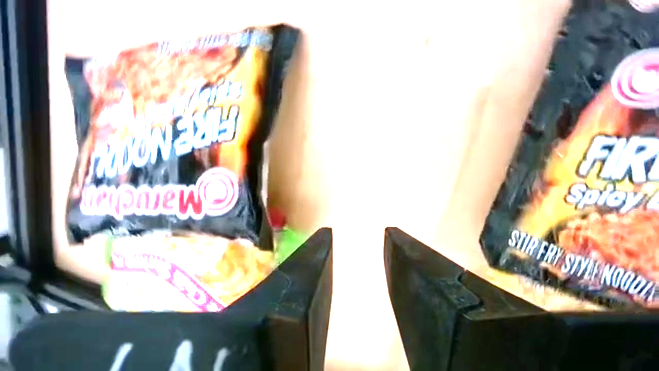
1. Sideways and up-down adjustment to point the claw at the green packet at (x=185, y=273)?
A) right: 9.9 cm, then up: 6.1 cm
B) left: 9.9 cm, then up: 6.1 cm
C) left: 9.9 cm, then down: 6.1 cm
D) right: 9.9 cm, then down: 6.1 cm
C
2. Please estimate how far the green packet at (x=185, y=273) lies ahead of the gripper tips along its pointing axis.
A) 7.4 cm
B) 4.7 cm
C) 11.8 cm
A
